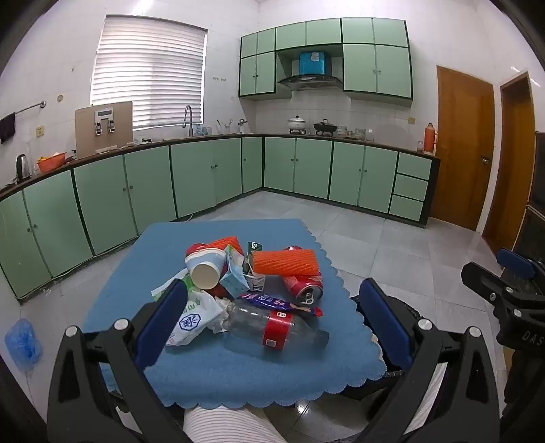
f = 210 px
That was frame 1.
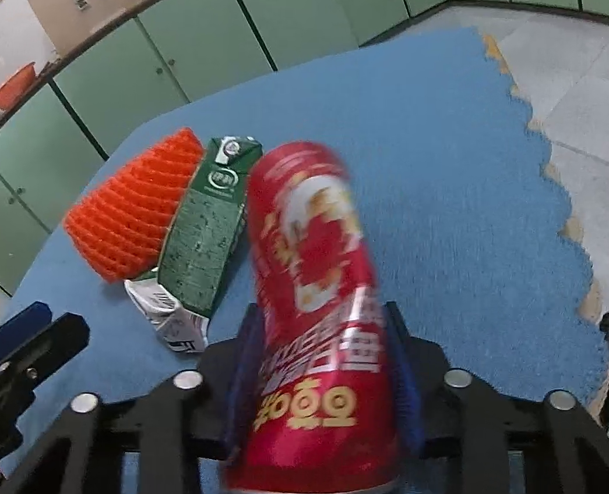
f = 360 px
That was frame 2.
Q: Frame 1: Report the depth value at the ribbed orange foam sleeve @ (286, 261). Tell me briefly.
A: 0.41 m from the camera.
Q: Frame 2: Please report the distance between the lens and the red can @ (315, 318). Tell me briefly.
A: I'd say 0.10 m.
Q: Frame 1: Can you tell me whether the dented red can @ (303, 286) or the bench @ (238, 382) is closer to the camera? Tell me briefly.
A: I'd say the bench.
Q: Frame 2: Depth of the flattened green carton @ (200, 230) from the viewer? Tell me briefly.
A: Roughly 0.19 m from the viewpoint.
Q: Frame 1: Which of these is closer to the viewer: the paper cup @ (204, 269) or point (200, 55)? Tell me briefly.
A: The paper cup @ (204, 269) is nearer the lens.
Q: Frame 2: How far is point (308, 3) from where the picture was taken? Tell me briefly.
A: I'd estimate 1.45 m.
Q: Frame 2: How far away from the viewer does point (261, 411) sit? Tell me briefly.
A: Around 0.09 m.
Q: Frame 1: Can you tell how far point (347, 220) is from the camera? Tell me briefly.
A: Roughly 2.03 m from the viewpoint.
